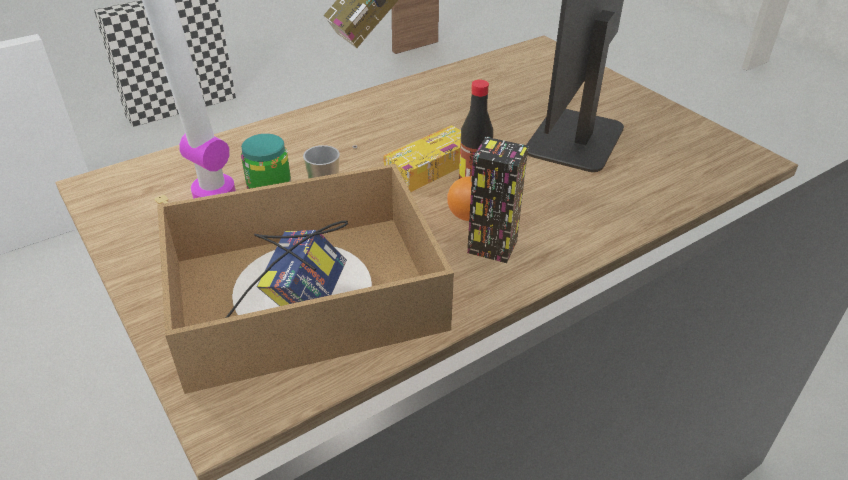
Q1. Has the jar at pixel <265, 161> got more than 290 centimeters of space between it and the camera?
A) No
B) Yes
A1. A) No

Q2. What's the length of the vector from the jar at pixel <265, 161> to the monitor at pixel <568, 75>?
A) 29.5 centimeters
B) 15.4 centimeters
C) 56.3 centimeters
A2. C) 56.3 centimeters

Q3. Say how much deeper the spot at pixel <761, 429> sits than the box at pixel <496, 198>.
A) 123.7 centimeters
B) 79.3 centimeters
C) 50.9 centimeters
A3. C) 50.9 centimeters

